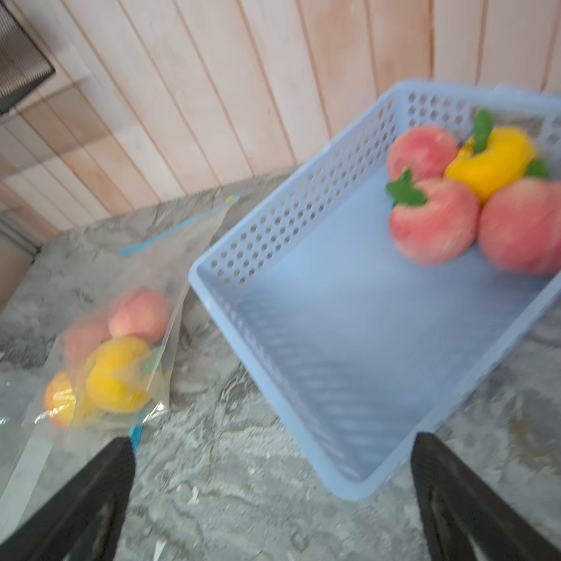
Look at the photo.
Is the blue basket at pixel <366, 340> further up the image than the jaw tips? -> yes
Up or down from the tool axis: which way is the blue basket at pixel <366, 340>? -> down
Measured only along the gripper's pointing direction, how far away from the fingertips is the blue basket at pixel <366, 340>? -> 18.6cm
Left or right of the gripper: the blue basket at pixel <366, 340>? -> right
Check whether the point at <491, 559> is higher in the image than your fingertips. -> no
